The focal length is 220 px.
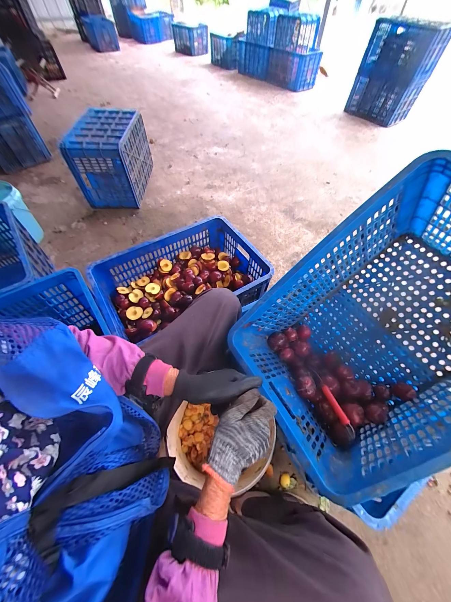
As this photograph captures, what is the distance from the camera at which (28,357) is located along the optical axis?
258 mm

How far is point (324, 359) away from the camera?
65.2 centimetres

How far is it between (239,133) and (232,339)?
232.0 centimetres

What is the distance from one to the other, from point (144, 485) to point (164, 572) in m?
0.091

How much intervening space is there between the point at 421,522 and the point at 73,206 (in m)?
2.180

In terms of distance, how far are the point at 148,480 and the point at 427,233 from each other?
80.2 centimetres

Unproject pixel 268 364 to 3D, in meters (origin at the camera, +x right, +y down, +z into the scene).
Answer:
(0.114, 0.167, 0.585)

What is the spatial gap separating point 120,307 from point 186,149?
1688 mm

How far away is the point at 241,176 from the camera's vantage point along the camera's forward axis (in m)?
1.622

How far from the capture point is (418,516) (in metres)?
0.648

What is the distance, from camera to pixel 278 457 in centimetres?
70.9

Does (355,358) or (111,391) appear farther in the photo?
(355,358)

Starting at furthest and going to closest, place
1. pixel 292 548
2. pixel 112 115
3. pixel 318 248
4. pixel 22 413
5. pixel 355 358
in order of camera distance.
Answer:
pixel 112 115 > pixel 355 358 > pixel 318 248 > pixel 292 548 > pixel 22 413

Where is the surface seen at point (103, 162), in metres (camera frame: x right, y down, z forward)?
(-0.659, -0.748, 1.199)

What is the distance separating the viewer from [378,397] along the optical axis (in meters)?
0.586

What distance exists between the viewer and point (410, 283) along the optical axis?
604mm

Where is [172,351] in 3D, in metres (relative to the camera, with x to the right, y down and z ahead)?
(-0.124, 0.116, 0.515)

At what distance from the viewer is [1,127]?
57.94 inches

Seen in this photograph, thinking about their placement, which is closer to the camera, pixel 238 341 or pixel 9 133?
pixel 238 341

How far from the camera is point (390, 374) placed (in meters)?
0.599

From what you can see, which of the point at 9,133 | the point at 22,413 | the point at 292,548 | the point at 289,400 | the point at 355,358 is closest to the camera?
the point at 22,413

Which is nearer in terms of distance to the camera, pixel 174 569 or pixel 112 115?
pixel 174 569

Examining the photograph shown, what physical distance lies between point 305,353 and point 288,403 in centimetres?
21.4
